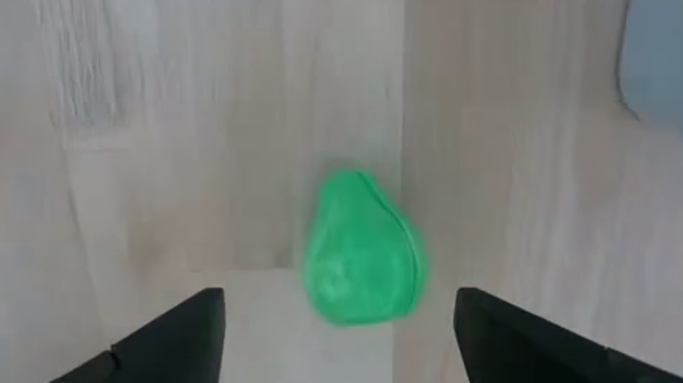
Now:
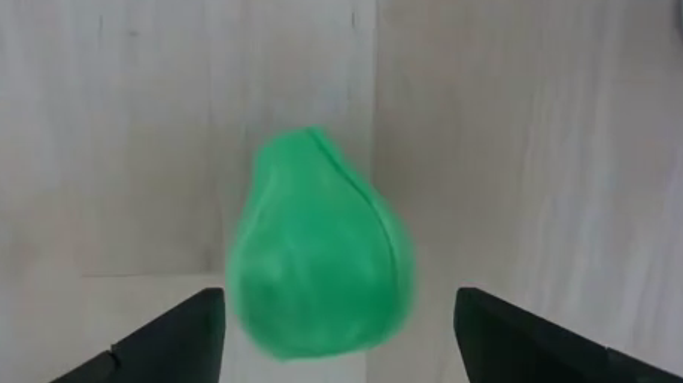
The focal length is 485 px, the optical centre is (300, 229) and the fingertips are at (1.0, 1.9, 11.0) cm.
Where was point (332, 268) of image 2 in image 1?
[375, 268]
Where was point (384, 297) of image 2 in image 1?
[408, 289]
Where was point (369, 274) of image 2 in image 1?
[399, 273]
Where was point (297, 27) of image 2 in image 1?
[348, 96]
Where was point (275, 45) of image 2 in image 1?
[332, 108]
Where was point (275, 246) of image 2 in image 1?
[338, 253]
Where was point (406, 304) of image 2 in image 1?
[423, 293]
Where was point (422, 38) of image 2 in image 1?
[436, 101]
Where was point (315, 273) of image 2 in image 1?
[365, 272]
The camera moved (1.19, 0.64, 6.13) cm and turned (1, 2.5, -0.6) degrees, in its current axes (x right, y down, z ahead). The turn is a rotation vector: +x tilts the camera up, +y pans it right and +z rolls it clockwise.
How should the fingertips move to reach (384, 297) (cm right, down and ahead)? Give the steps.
Match in image 1: (408, 289)
Lens distortion: small
With the camera's turn undone = (408, 289) rotated by (-1, -2.5, 0.6) degrees = (386, 298)
Parallax in x = 386 − 384 = 2 px, too small to triangulate
Depth by eye ≈ 11.2 cm
Right of the camera = (x − centre x) × depth / focal length = (384 − 300) × 11.2 / 485 = 1.9 cm
Down from the camera = (y − centre y) × depth / focal length = (297 − 229) × 11.2 / 485 = 1.6 cm
Offset = (right, down, depth) − fingertips = (1.9, 1.6, 11.2) − (1.0, 1.9, 11.0) = (0.9, -0.3, 0.2) cm
Is that point where the fingertips would close? yes
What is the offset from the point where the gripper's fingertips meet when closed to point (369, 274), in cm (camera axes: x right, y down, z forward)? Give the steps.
Match in image 1: (399, 273)
Lens distortion: small
With the camera's turn undone = (399, 273) rotated by (-1, -2.5, 0.6) degrees = (377, 282)
Parallax in x = 377 − 369 = 8 px, too small to triangulate
Depth by eye ≈ 11.1 cm
Right of the camera = (x − centre x) × depth / focal length = (369 − 300) × 11.1 / 485 = 1.6 cm
Down from the camera = (y − centre y) × depth / focal length = (274 − 229) × 11.1 / 485 = 1.0 cm
Offset = (right, down, depth) − fingertips = (1.6, 1.0, 11.1) − (1.0, 1.9, 11.0) = (0.6, -0.9, 0.1) cm
Is that point where the fingertips would close? yes
